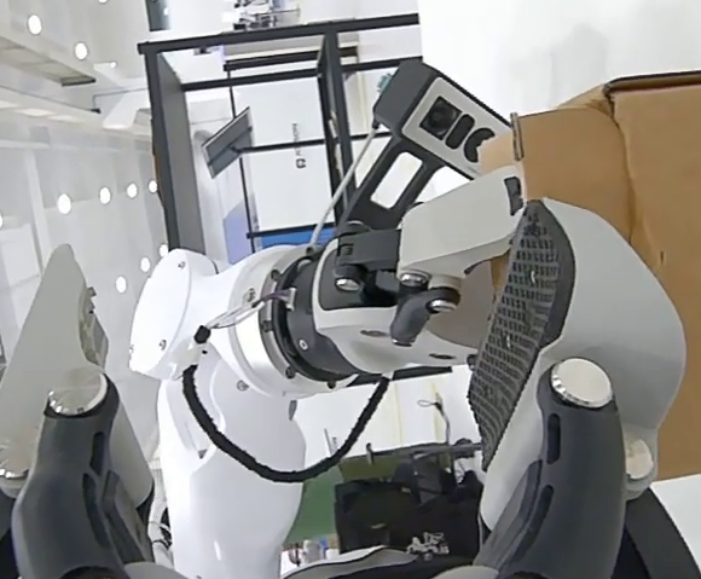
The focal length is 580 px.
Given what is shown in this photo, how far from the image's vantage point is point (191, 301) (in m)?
0.307

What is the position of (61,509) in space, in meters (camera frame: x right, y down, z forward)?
(-0.036, 0.027, 0.072)

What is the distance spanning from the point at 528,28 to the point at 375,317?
0.686 ft

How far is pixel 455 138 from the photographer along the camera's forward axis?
27.2 centimetres

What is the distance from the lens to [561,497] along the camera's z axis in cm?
7.4

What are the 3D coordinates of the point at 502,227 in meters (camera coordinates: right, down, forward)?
(0.037, -0.016, 0.152)

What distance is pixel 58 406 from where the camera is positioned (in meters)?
0.087

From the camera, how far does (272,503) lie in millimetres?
357

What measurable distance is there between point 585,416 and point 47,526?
69mm

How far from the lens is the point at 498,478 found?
0.298 feet

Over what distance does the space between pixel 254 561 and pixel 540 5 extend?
14.32 inches

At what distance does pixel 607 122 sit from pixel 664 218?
0.081 ft

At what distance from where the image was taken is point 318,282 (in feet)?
0.738

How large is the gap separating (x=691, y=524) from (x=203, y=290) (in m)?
0.248

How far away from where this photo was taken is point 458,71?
44.5 centimetres

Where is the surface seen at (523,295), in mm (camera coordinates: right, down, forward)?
(30, 1, 106)

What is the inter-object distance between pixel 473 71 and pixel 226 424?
296 mm

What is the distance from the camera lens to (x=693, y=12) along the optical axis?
7.43 inches
